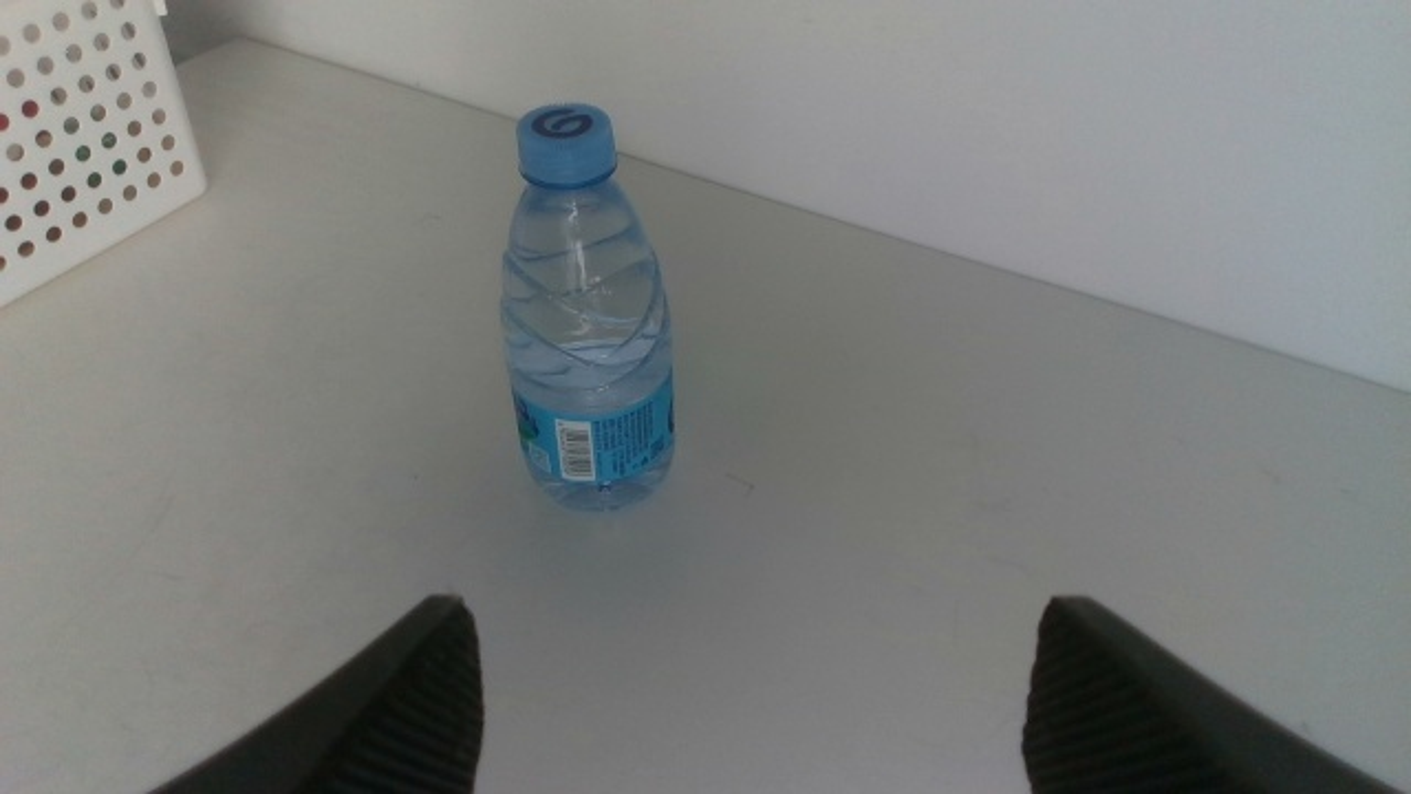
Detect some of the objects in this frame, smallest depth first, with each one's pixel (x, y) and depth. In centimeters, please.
1. clear plastic water bottle: [585, 316]; 35.1 cm
2. white perforated basket: [98, 146]; 52.7 cm

